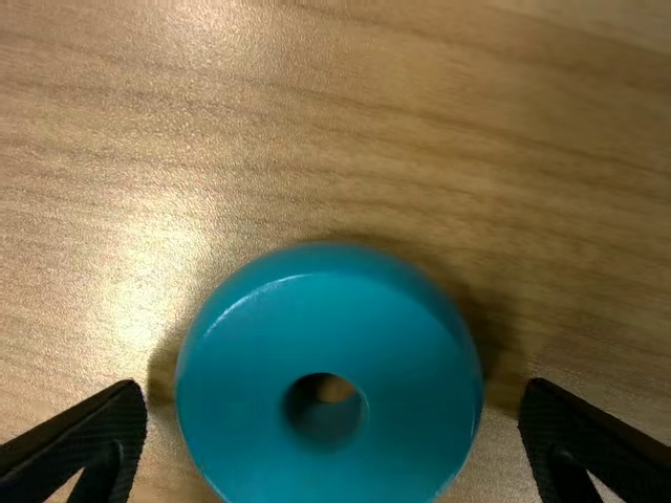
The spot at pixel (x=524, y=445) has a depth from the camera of 3.2 inches.
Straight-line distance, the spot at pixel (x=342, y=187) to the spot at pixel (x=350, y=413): 1.9 inches.
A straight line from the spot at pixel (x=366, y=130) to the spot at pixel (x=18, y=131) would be 3.0 inches long.
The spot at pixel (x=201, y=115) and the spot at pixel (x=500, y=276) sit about 2.9 inches from each other.
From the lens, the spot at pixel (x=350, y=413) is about 3.3 inches away.
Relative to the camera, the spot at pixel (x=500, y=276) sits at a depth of 3.6 inches.
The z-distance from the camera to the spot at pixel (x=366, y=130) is 3.4 inches.
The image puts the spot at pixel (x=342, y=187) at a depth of 3.5 inches.
